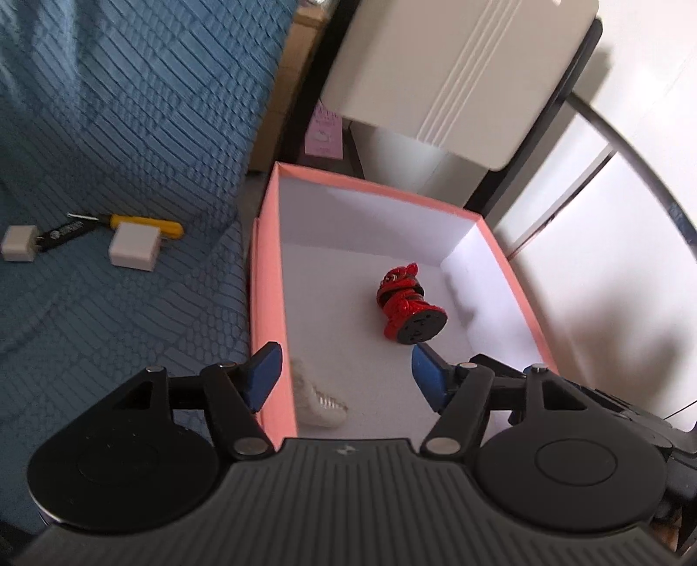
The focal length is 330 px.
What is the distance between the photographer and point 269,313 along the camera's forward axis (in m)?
0.255

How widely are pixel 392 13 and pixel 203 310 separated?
360 mm

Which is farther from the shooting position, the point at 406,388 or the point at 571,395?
the point at 406,388

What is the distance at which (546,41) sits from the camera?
27.4 centimetres

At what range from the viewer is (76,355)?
22.6 cm

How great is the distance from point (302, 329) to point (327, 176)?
0.173 metres

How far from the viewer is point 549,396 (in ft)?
0.268

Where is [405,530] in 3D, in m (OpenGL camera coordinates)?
(0.009, -0.040, -0.039)

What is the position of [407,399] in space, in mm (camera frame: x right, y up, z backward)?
(66, -142, -350)

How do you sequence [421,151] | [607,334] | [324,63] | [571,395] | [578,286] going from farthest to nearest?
[421,151] → [578,286] → [607,334] → [324,63] → [571,395]

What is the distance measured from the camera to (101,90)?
0.215 meters

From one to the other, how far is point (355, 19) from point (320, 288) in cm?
30.6

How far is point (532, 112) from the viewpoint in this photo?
0.359m

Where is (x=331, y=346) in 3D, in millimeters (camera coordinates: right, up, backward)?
(-19, -80, -356)

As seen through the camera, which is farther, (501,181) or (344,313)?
(501,181)

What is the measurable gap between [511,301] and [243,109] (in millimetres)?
388

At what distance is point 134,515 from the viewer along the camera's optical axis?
0.035m

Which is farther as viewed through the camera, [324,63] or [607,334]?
[607,334]

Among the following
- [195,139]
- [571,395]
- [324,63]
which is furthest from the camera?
[195,139]

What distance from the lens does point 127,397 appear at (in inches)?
2.81

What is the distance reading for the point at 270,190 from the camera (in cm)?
32.4

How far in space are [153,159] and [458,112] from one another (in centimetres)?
35.7

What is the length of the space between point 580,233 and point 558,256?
0.054m
